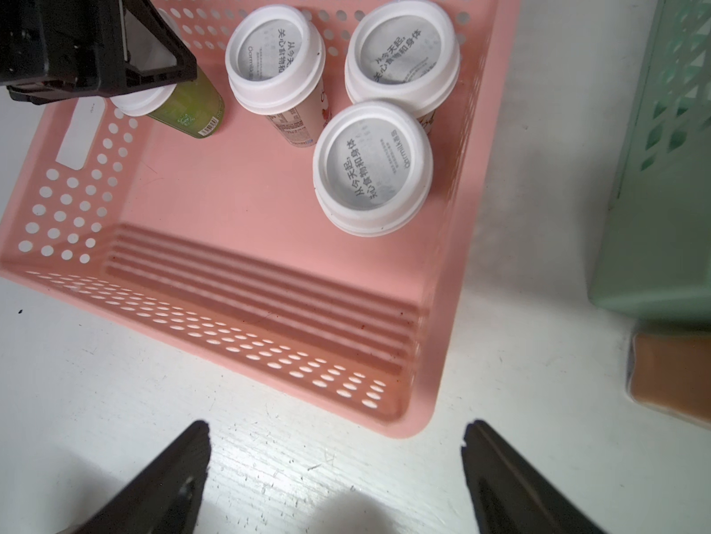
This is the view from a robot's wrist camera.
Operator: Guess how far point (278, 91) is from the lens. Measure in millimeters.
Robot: about 197 mm
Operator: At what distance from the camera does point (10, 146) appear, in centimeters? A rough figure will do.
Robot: about 35 cm
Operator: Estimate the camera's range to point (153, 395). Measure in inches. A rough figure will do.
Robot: about 10 in
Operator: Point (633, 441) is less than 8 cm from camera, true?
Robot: no
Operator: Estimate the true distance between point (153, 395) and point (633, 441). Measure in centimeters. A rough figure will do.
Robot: about 36 cm
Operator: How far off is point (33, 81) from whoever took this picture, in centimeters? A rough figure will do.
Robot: about 14 cm
